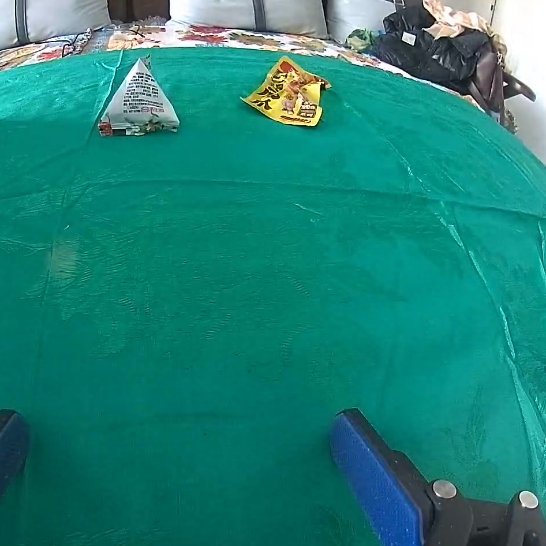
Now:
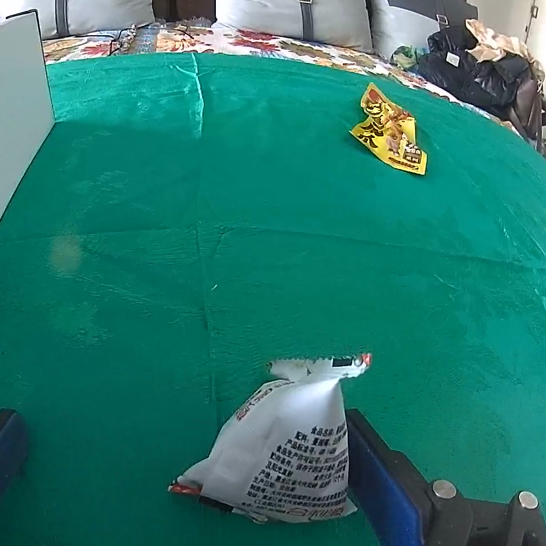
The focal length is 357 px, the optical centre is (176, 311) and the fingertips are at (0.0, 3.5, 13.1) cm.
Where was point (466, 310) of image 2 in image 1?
[332, 233]
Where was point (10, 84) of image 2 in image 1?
out of view
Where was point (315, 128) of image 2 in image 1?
[211, 100]
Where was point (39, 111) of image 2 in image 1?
out of view
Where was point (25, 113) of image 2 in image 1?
out of view
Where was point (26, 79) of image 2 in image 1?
out of view
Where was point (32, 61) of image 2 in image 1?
out of view
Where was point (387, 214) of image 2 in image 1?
[258, 159]
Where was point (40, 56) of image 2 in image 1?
out of view
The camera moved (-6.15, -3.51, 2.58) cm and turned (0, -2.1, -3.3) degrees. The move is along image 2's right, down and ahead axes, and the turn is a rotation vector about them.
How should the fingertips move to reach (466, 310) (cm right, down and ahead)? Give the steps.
Match in image 1: (332, 233)
Lens distortion: too large to triangulate
Depth ~ 13.8 cm
Right of the camera ~ 14.9 cm
Down from the camera ~ 0.0 cm
From the fingertips = (right, down, depth) - fingertips = (14.9, 0.0, 13.8) - (0.0, 3.5, 13.1) = (14.9, -3.5, 0.7) cm
If I closed now, would that point be between the fingertips? no
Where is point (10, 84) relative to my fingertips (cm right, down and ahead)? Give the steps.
Match in image 1: out of view, so can't triangulate
Depth ~ 16.3 cm
Right of the camera ~ -9.8 cm
Down from the camera ~ -13.4 cm
From the fingertips = (right, down, depth) - fingertips = (-9.8, -13.4, 16.3) - (0.0, 3.5, 13.1) = (-9.8, -16.9, 3.2) cm
If I closed now, would that point be between the fingertips? no
